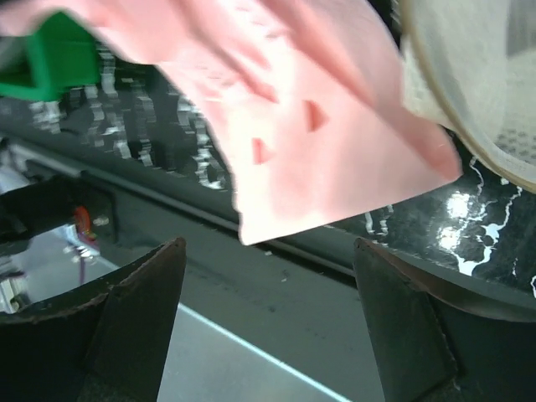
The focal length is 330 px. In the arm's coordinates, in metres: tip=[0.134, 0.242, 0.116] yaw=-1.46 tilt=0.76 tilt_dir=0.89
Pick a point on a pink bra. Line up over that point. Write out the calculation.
Pink bra: pixel (295, 81)
Going straight down, the gripper lands at: (323, 207)
Gap right in the picture ≈ -0.024 m
Gap up in the picture ≈ 0.070 m
Picture right, in the arm's axes = (cos(yaw), sin(yaw)) = (cos(-1.46), sin(-1.46)) = (0.111, -0.994)
Picture up, in the arm's axes = (-sin(yaw), cos(yaw)) = (0.994, 0.111)
Move = gap right · picture right + gap up · picture up = -0.024 · (0.111, -0.994) + 0.070 · (0.994, 0.111) = (0.067, 0.032) m
Target = tip + move = (0.134, 0.242) + (0.067, 0.032) = (0.201, 0.274) m
Distance to move = √(0.067² + 0.032²) = 0.074 m
Already lined up (within 0.02 m)? 0.074 ≥ 0.02, so no
